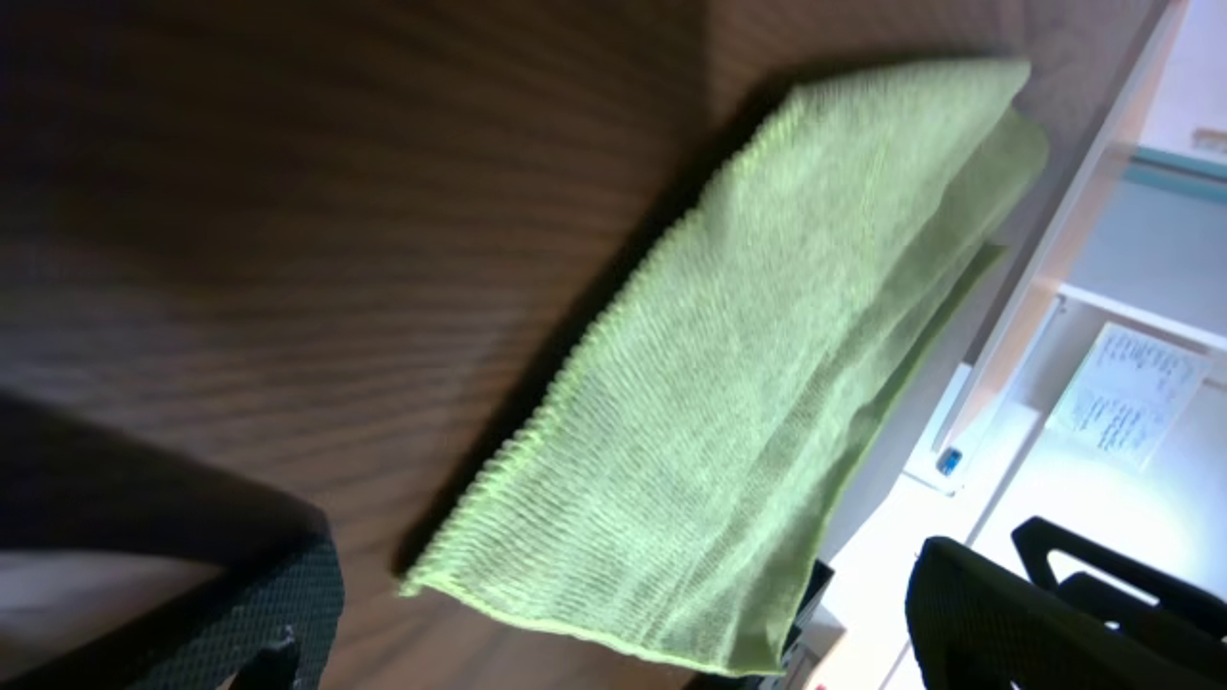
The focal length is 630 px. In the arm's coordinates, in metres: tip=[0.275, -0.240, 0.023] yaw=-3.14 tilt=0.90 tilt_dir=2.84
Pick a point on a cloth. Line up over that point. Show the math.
Cloth: at (627, 537)
Spot straight below the gripper: (461, 450)
Gap right in the image ≈ 0.045 m
Gap up in the image ≈ -0.074 m
Image right, in the arm's axes = (cos(yaw), sin(yaw)) = (cos(-3.14), sin(-3.14)) = (-1.000, -0.002)
Image up, in the arm's axes = (-sin(yaw), cos(yaw)) = (0.002, -1.000)
Move = gap right · image right + gap up · image up = 0.045 · (-1.000, -0.002) + (-0.074) · (0.002, -1.000) = (-0.045, 0.074) m
Goal = tip + move = (0.275, -0.240) + (-0.045, 0.074) = (0.230, -0.166) m
Distance to move = √((-0.045)² + 0.074²) = 0.087 m
Already lined up (within 0.02 m)? 0.087 ≥ 0.02, so no
